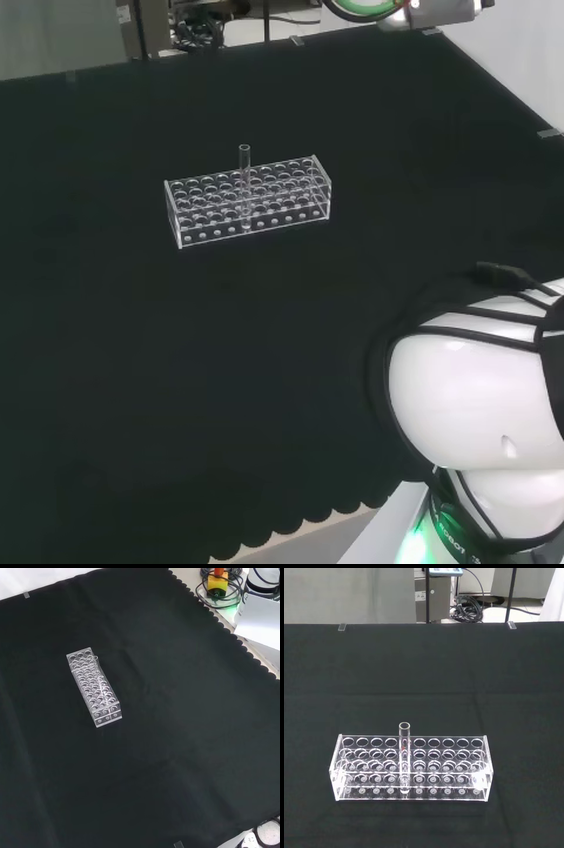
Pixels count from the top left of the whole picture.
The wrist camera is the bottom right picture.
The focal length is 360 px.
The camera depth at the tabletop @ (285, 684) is 33.1 inches.
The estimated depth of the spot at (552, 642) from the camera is 39.2 inches.
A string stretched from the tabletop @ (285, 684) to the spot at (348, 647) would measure 8.3 inches.
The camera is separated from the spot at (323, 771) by 25.2 inches.
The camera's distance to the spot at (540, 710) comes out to 30.5 inches.
